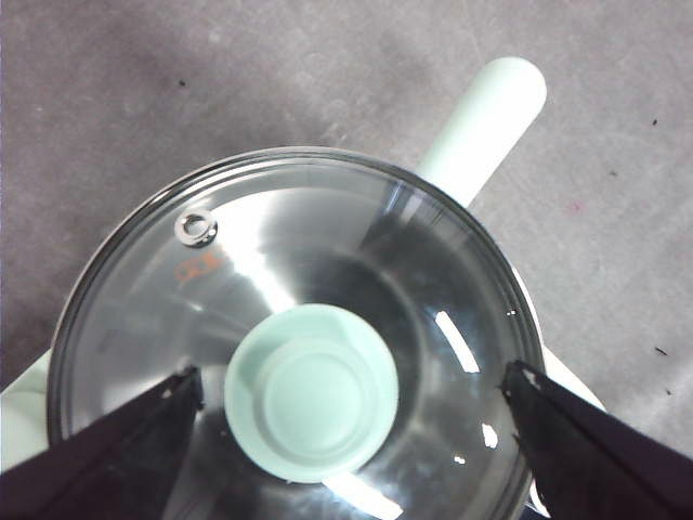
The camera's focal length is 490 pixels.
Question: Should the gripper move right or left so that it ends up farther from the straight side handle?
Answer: Left

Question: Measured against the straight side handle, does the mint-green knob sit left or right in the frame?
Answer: Left

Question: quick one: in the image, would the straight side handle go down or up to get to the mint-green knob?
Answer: Down

